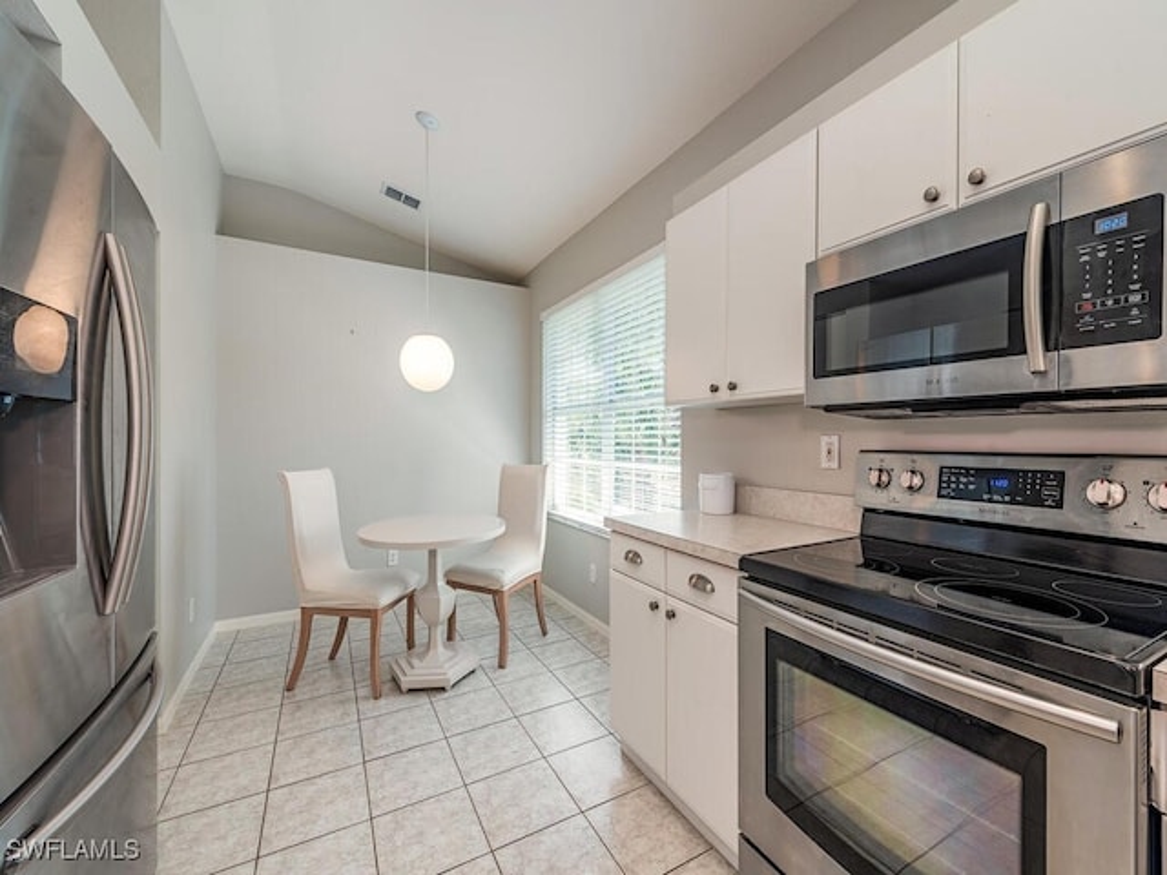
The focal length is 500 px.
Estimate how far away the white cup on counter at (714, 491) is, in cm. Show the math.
Edge pixels: (716, 473), (717, 515)
True span ≈ 17.2 cm
Apparent span = √((717 - 716)² + (515 - 473)²) = 42 px
Depth = focal length × true span / apparent span = 500 × 17.2 / 42 = 204.8 cm
